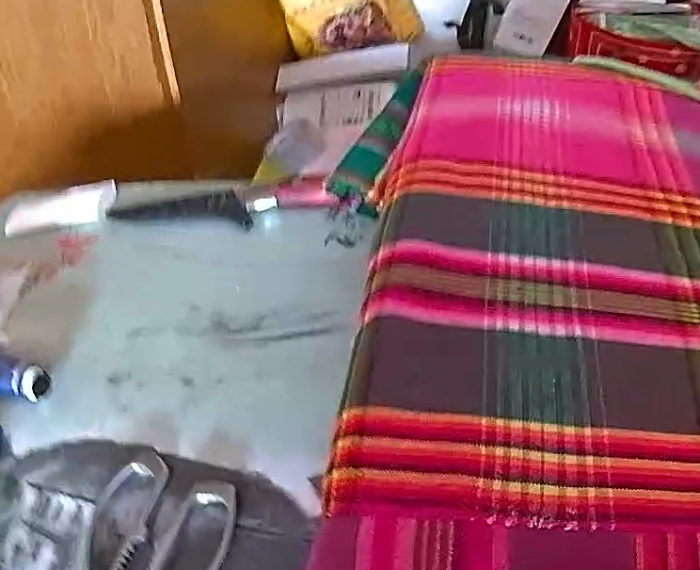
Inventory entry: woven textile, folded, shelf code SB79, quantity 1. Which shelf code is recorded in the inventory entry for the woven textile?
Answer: The recorded shelf code is SB79.
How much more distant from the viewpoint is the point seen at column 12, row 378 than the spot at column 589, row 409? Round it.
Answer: Roughly 20 centimeters.
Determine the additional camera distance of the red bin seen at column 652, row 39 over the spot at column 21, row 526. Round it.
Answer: Roughly 49 centimeters.
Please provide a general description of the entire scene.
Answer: A brightly coloured, folded cloth in pink, orange, dark brown and green lies on a pale, marked surface. A long, dark, blade-like object with a pale section at one end lies to the left of the cloth, and assorted packages and papers are piled behind it near a wooden panel. Part of a dark device with metallic parts is visible in the lower left corner.
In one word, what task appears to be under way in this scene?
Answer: Folding
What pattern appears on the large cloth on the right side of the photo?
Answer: The cloth has a pattern of multicoloured stripes that cross to form a plaid.
